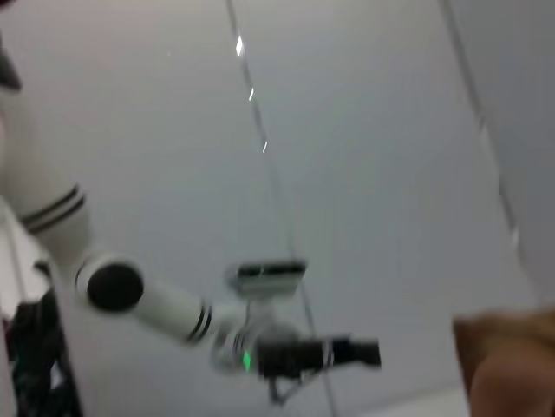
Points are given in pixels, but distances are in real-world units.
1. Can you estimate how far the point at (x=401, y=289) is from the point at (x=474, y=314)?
~14.6 centimetres.
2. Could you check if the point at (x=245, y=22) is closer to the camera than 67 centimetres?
No.
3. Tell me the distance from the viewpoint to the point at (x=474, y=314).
~98.0 centimetres.
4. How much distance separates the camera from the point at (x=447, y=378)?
~96.4 centimetres.
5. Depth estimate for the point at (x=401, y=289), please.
~96.7 centimetres.
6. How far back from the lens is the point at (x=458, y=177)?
~100.1 centimetres.
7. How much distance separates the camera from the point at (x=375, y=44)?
~100.9 centimetres.
